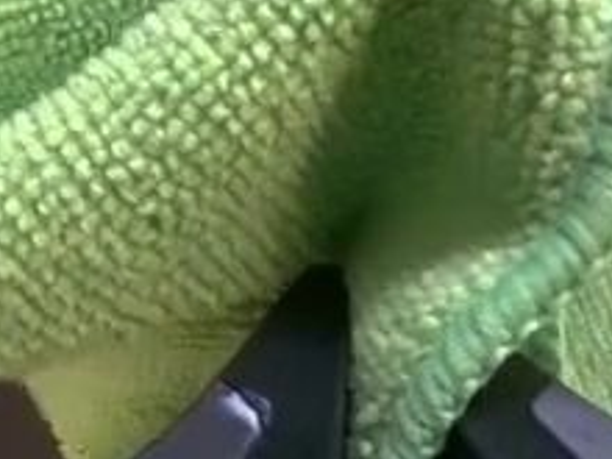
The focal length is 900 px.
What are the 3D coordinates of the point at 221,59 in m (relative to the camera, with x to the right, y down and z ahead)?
(-0.009, -0.018, 0.094)

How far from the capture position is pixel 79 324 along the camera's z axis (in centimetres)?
10.1

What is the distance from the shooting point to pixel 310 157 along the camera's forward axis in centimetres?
9.8

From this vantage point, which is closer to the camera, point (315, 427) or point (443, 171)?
point (315, 427)

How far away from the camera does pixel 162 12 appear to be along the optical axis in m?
0.098

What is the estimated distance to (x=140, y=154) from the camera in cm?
9.5

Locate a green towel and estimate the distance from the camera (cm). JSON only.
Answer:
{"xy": [516, 82], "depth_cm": 8.8}

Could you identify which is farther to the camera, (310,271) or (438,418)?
(310,271)

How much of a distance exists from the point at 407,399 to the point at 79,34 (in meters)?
0.059

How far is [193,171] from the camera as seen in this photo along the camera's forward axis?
0.096 metres

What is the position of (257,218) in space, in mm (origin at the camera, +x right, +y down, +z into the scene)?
(-5, -1, 99)

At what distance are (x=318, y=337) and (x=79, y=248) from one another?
29mm

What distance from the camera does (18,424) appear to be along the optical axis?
0.188 meters

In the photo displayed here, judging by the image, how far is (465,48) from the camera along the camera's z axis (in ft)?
0.298

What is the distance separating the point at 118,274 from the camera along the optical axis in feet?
0.323

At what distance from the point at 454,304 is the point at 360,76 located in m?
0.027

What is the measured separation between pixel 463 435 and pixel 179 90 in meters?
0.047
